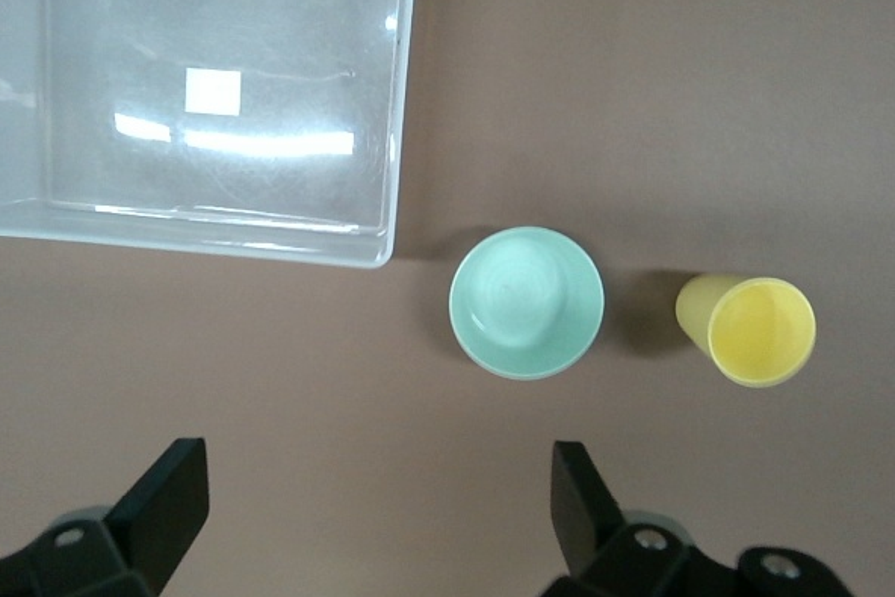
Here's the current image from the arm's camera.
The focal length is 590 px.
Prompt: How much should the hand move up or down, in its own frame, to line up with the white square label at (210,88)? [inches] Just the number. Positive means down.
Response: -6.7

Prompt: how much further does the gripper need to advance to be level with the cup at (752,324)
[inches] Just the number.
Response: 11.6

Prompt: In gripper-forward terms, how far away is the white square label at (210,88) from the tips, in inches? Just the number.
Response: 13.1

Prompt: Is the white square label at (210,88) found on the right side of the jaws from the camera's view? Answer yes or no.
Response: no

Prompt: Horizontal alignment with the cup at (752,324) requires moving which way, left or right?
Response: right

